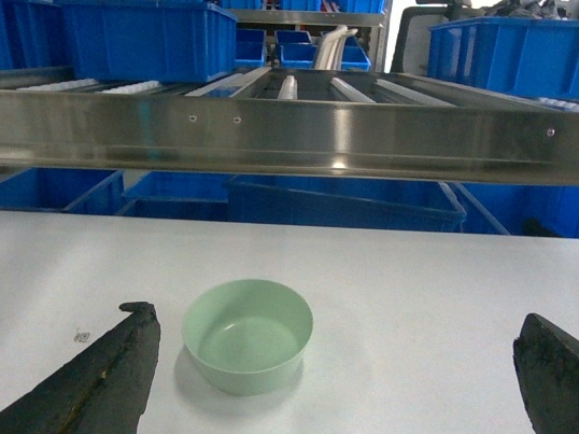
Operator: Can you tell me which is farther away, the spot at (361, 360) or the spot at (370, 253)?
Robot: the spot at (370, 253)
Operator: the spot at (453, 201) or the spot at (361, 433) nearer to camera
Robot: the spot at (361, 433)
Operator: How far is the spot at (477, 30) from me, looking through this camera? Round it.
Robot: 97 cm
Operator: Which sits in front relative to the camera, the spot at (305, 260) or the spot at (421, 77)?
Robot: the spot at (305, 260)
